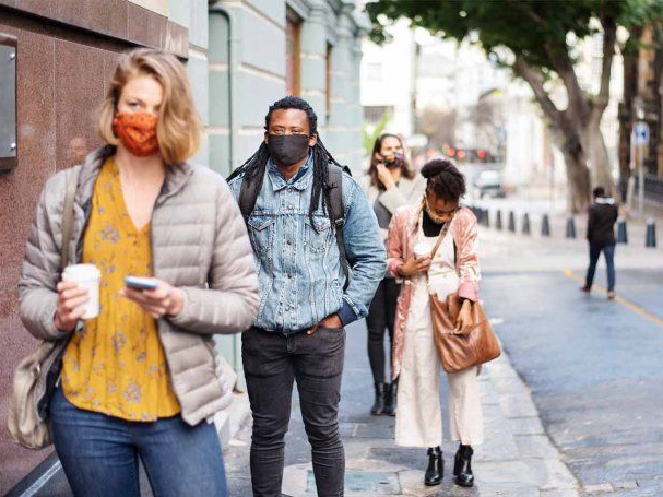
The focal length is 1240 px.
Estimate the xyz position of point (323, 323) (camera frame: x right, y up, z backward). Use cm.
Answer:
(-3, -28, -470)

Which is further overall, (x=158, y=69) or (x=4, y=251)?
(x=4, y=251)

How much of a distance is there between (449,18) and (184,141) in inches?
1126

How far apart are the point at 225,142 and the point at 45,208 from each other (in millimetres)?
5043

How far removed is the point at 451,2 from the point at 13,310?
89.7 ft

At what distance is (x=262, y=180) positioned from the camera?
469 centimetres

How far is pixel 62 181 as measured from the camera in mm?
3240

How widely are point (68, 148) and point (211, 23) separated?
3.19 m

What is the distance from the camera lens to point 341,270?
15.9ft

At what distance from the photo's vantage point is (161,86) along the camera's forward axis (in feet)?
10.3

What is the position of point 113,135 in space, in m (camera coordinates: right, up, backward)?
(-0.56, 0.29, -3.17)

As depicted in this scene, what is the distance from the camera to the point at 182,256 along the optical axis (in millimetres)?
3186

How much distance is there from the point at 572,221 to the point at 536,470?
24.4 m

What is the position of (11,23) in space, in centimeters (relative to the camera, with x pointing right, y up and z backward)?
(-114, 80, -445)

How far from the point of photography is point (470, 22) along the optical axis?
3137 centimetres

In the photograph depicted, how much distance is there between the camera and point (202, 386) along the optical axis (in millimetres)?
3223

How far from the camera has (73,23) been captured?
5034 mm

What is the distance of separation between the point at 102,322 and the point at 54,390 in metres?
0.25

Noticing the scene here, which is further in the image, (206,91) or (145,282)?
(206,91)

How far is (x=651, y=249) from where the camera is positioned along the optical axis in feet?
85.6

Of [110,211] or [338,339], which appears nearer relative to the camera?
[110,211]

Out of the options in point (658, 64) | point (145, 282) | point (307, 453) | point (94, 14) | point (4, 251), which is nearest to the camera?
point (145, 282)

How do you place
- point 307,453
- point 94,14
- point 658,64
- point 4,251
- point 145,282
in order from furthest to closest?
1. point 658,64
2. point 307,453
3. point 94,14
4. point 4,251
5. point 145,282
